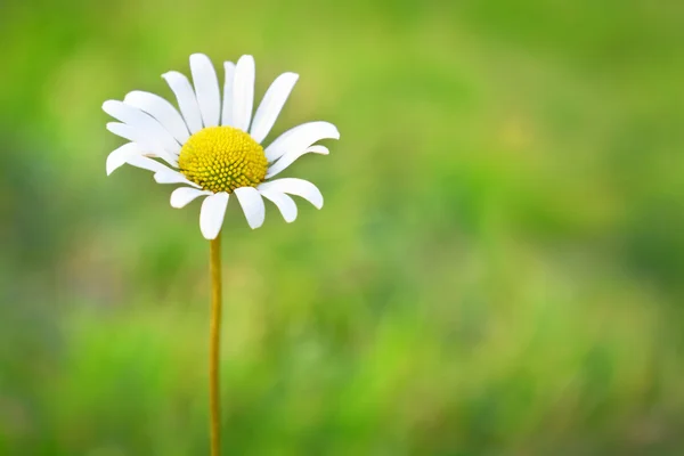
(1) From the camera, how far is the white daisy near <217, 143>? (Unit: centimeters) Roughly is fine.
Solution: 22
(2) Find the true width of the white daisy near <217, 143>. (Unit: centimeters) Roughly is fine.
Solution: 4
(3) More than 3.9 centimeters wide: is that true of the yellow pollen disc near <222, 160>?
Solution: No.
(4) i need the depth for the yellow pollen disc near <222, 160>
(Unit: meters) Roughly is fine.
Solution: 0.22
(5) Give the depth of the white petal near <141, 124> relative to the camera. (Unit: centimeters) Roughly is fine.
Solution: 22
